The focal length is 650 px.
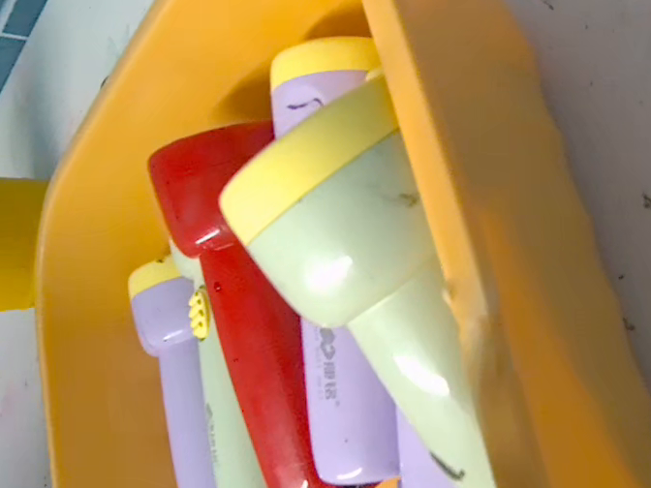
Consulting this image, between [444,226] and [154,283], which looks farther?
[154,283]

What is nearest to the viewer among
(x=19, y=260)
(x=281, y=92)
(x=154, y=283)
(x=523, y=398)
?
(x=523, y=398)

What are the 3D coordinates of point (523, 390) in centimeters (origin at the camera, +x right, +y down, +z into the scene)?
(3.3, 2.3, 10.7)

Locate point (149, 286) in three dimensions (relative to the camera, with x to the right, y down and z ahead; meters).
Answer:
(-0.066, 0.015, 0.311)

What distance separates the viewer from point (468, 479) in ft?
0.440

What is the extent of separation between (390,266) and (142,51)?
138mm

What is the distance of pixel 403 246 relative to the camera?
0.133m

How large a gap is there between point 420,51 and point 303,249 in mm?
45

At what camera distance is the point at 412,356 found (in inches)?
5.43

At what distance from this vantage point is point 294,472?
22.8 centimetres

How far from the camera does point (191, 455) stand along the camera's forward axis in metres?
0.299

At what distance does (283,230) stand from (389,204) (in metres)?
0.024

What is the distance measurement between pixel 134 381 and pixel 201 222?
0.121 m

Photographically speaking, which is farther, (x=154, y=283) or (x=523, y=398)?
(x=154, y=283)

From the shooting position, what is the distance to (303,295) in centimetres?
14.7

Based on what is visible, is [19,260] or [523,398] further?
[19,260]

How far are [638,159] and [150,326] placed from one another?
0.220 m

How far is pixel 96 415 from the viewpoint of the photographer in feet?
1.054

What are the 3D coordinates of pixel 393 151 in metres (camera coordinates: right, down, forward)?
(0.014, -0.017, 0.133)

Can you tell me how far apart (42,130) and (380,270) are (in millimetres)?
562

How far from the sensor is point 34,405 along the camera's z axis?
66.0 centimetres

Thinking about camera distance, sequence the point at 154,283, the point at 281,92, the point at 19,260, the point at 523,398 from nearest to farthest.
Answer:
the point at 523,398
the point at 281,92
the point at 154,283
the point at 19,260

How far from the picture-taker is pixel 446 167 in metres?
0.114
